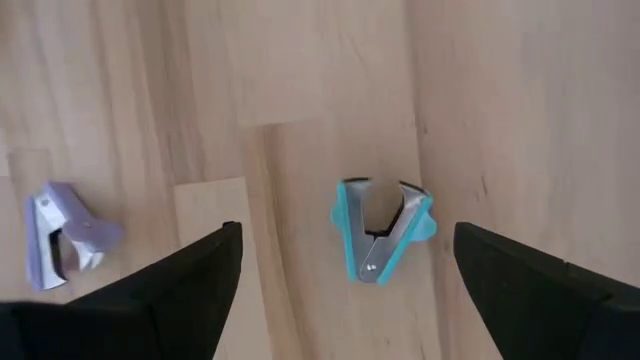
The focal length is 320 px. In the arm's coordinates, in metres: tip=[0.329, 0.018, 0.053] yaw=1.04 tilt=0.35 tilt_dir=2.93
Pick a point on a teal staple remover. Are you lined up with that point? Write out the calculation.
Teal staple remover: pixel (374, 258)
Where the gripper would land: (355, 221)
Error right in the picture ≈ 0.010 m
Error up in the picture ≈ -0.019 m
Picture right, in the arm's axes = (cos(yaw), sin(yaw)) = (cos(1.04), sin(1.04)) = (0.506, 0.862)
Picture up, in the arm's axes = (-sin(yaw), cos(yaw)) = (-0.862, 0.506)
Move = error right * picture right + error up * picture up = 0.010 * (0.506, 0.862) + (-0.019) * (-0.862, 0.506) = (0.021, -0.001) m
Target = tip + move = (0.329, 0.018) + (0.021, -0.001) = (0.350, 0.017) m
Length of the move = sqrt(0.021^2 + (-0.001)^2) = 0.021 m
Lined up (within 0.02 m)? 0.021 >= 0.02, so no
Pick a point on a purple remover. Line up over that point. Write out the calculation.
Purple remover: pixel (84, 230)
Where the gripper would land: (355, 221)
Error right in the picture ≈ -0.142 m
Error up in the picture ≈ -0.005 m
Picture right, in the arm's axes = (cos(yaw), sin(yaw)) = (cos(1.04), sin(1.04)) = (0.506, 0.862)
Picture up, in the arm's axes = (-sin(yaw), cos(yaw)) = (-0.862, 0.506)
Move = error right * picture right + error up * picture up = -0.142 * (0.506, 0.862) + (-0.005) * (-0.862, 0.506) = (-0.068, -0.125) m
Target = tip + move = (0.329, 0.018) + (-0.068, -0.125) = (0.261, -0.107) m
Length of the move = sqrt((-0.068)^2 + (-0.125)^2) = 0.142 m
Lined up already (within 0.02 m)? 0.142 >= 0.02, so no
